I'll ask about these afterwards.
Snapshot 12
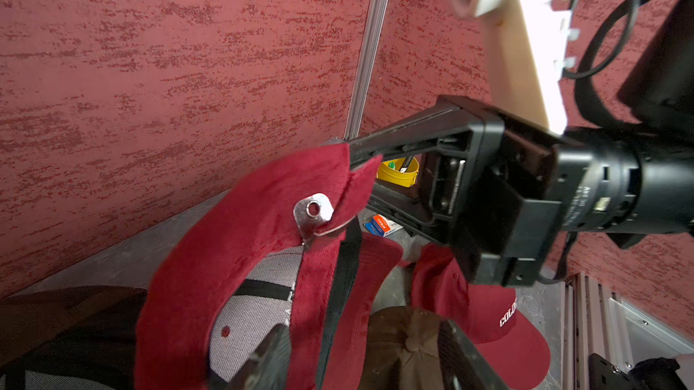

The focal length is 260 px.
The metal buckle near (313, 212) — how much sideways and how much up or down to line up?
Left: 2.2 centimeters / up: 2.7 centimeters
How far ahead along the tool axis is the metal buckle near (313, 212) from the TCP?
Around 3.6 centimeters
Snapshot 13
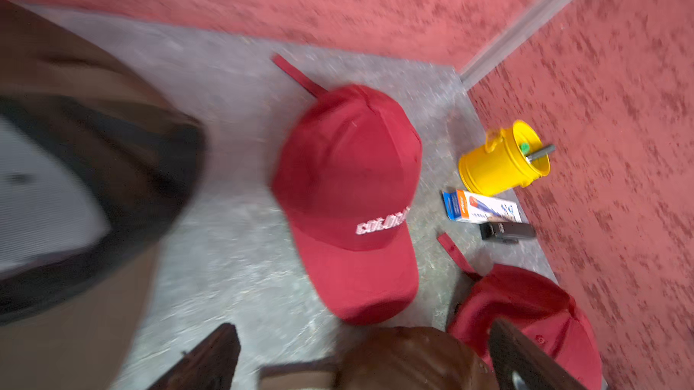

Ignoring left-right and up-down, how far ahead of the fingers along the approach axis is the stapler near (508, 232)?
Around 30.6 centimeters
